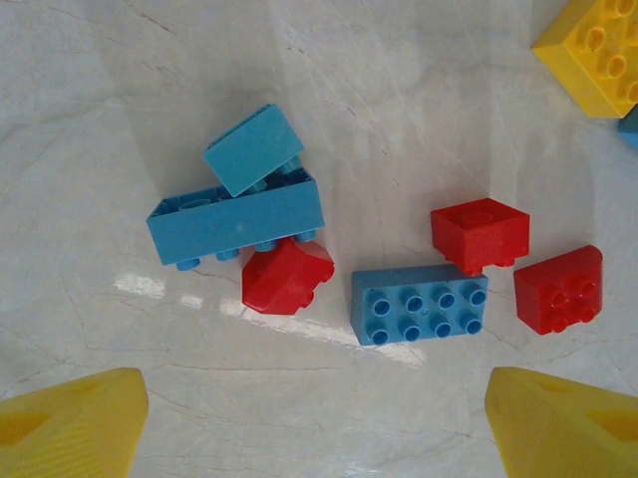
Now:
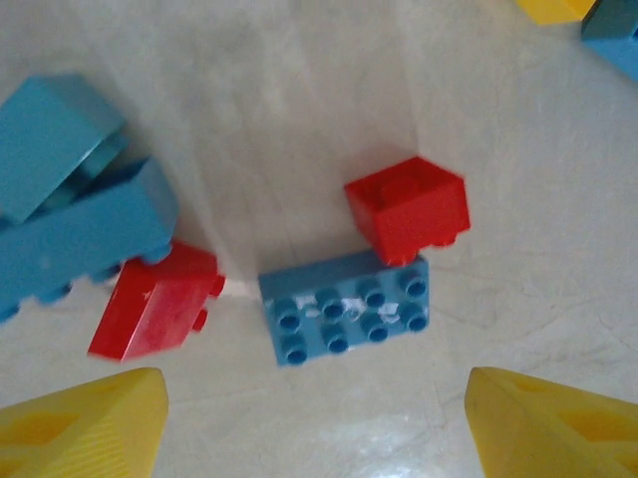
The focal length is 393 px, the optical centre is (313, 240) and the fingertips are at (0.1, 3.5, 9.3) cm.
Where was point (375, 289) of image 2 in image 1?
[448, 292]
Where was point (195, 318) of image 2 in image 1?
[307, 296]
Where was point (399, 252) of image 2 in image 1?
[472, 265]
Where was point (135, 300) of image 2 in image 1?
[285, 268]
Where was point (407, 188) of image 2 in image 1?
[483, 218]
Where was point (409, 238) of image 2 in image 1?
[482, 254]
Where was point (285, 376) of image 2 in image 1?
[353, 362]
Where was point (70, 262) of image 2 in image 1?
[254, 230]
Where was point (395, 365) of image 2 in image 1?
[440, 368]
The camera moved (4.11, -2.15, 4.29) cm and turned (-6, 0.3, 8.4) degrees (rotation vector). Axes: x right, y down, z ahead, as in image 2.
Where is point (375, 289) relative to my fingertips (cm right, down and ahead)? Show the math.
Match in image 1: (448, 292)
Lens distortion: small
With the camera's turn undone = (448, 292) rotated by (6, -0.3, -8.4) degrees = (448, 231)
Shift in x = 448 - 375 = 73 px
Pixels from centre = 448 - 313 = 135 px
Depth = (focal length × move right - pixels from centre × move ahead) / shift = (393 × 4.11 - 135 × 4.29) / 73 = (1615.23 - 579.15) / 73 = 1036.08 / 73 = 14.2 cm
Right of the camera = (x - centre x) × depth / focal length = (375 - 313) × 14.2 / 393 = 2.2 cm
Down from the camera = (y - centre y) × depth / focal length = (289 - 240) × 14.2 / 393 = 1.8 cm
From the fingertips = (right, down, depth) - fingertips = (2.2, 1.8, 14.2) - (0.1, 3.5, 9.3) = (2.1, -1.7, 4.9) cm
Between the fingers? no
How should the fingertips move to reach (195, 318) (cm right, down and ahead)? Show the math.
Match in image 1: (307, 296)
Lens distortion: small
With the camera's turn undone = (307, 296) rotated by (6, -0.3, -8.4) degrees = (310, 255)
Shift in x = 310 - 195 = 115 px
Pixels from centre = 310 - 313 = -3 px
Depth = (focal length × move right - pixels from centre × move ahead) / shift = (393 × 4.11 - (-3) × 4.29) / 115 = (1615.23 - (-12.87)) / 115 = 1628.1 / 115 = 14.2 cm
Right of the camera = (x - centre x) × depth / focal length = (195 - 313) × 14.2 / 393 = -4.3 cm
Down from the camera = (y - centre y) × depth / focal length = (318 - 240) × 14.2 / 393 = 2.8 cm
From the fingertips = (right, down, depth) - fingertips = (-4.3, 2.8, 14.2) - (0.1, 3.5, 9.3) = (-4.4, -0.7, 4.9) cm
Between the fingers? no
